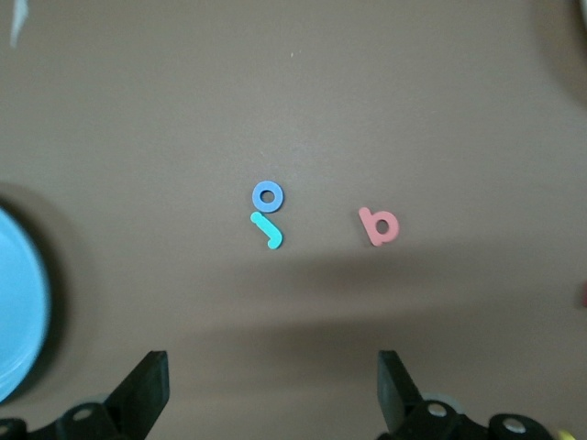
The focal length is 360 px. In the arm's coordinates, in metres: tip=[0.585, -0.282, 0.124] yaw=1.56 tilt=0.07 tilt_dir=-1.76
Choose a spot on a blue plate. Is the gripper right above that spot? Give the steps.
Blue plate: pixel (25, 298)
Going straight down, the gripper lands at: (294, 287)
Offset right in the picture ≈ -0.227 m
Offset up in the picture ≈ -0.006 m
Picture right, in the arm's axes = (cos(yaw), sin(yaw)) = (cos(1.56), sin(1.56)) = (0.011, 1.000)
Picture up, in the arm's axes = (-sin(yaw), cos(yaw)) = (-1.000, 0.011)
Move = offset right * picture right + offset up * picture up = -0.227 * (0.011, 1.000) + (-0.006) * (-1.000, 0.011) = (0.004, -0.227) m
Target = tip + move = (0.585, -0.282) + (0.004, -0.227) = (0.589, -0.509) m
Length of the move = sqrt(0.004^2 + (-0.227)^2) = 0.227 m
Lined up (within 0.02 m)? 0.227 >= 0.02, so no
